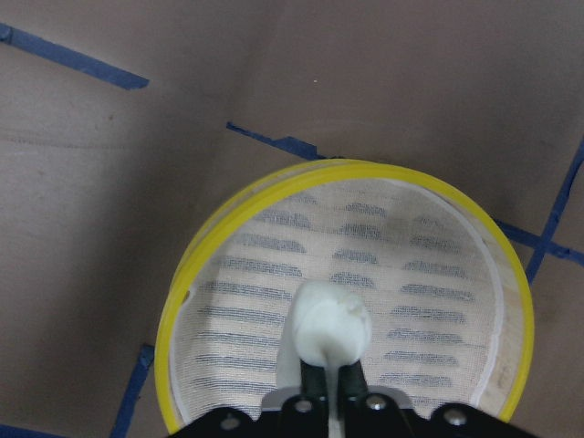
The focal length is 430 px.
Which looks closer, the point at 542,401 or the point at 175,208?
the point at 175,208

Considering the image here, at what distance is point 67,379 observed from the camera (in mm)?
274

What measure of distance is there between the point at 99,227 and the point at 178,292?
84mm

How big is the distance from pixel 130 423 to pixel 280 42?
0.26 metres

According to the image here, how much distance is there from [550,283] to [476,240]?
0.11 m

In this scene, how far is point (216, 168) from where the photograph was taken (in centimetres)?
26.2

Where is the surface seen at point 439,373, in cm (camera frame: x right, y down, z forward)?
(9.2, 10.2, 27.9)

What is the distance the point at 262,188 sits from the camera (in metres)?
0.23

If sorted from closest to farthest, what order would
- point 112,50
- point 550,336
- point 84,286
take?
1. point 112,50
2. point 84,286
3. point 550,336

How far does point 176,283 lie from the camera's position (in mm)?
210

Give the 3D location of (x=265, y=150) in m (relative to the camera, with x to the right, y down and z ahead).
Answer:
(-0.021, -0.043, 0.265)

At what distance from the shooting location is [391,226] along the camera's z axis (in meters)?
0.26

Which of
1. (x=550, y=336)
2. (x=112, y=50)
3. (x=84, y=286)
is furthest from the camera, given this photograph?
(x=550, y=336)

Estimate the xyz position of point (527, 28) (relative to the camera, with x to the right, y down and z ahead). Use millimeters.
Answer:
(150, -125, 279)

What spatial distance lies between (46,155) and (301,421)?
8.55 inches

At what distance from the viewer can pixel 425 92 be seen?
0.28 meters

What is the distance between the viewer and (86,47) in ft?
0.78

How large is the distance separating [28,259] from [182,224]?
0.09m

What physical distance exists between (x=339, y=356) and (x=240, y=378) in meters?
0.13

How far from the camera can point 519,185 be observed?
0.30 m

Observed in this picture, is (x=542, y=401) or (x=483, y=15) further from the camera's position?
(x=542, y=401)

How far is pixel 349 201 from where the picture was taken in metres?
0.26
